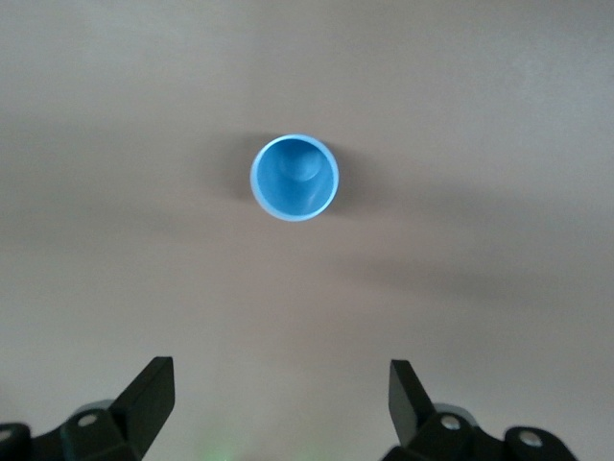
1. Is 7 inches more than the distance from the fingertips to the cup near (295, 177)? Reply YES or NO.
NO.
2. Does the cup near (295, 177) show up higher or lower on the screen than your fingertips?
Higher.
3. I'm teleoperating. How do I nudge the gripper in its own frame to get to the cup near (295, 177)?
Left by 0.1 inches / up by 3.6 inches / forward by 11.5 inches.
